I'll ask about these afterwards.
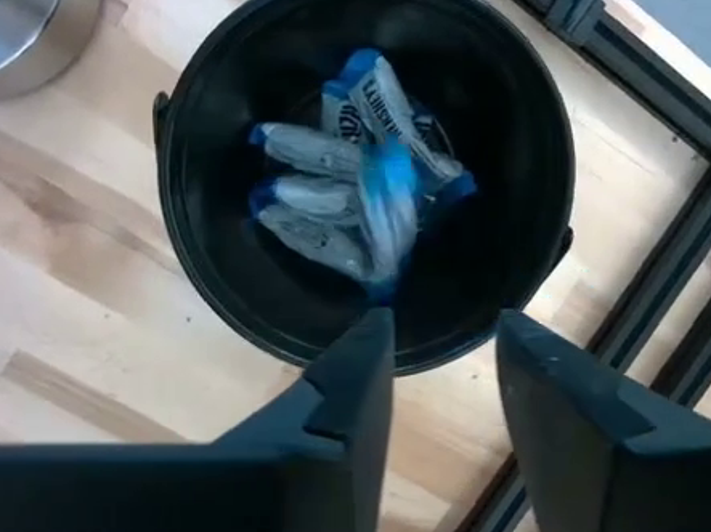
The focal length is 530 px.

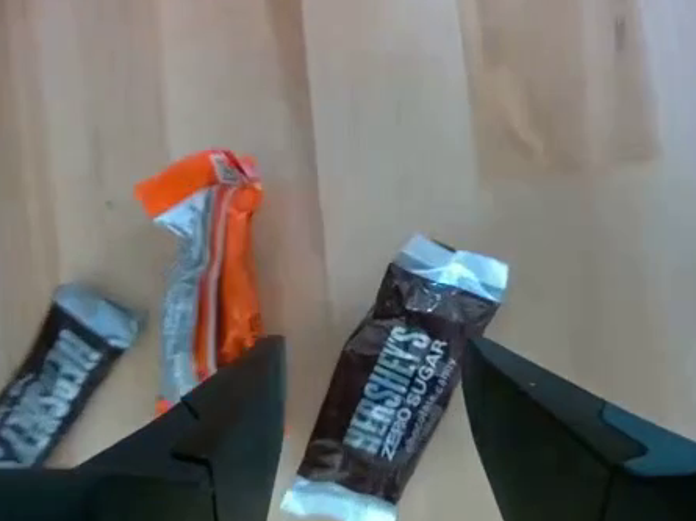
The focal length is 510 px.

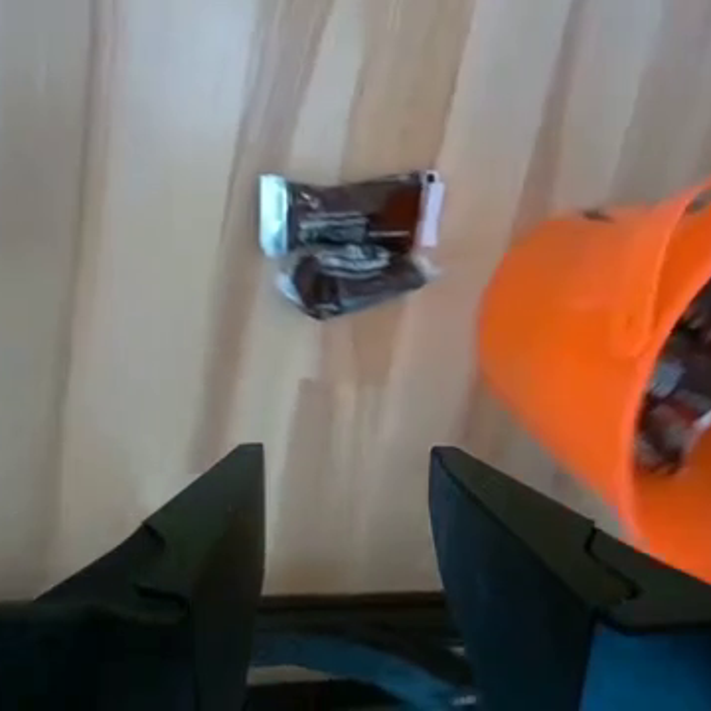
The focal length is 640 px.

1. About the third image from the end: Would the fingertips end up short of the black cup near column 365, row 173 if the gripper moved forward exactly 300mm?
no
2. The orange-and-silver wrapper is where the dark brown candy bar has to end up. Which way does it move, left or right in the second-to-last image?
left
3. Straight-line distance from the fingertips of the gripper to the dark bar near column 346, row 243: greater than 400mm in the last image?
no
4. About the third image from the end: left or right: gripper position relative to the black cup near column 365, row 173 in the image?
right
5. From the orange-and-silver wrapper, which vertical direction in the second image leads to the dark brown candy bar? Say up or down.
down
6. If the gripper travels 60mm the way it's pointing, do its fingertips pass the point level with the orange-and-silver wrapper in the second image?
yes
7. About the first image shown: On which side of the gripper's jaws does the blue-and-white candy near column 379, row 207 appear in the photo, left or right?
left
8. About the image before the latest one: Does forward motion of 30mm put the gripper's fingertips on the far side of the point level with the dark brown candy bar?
yes
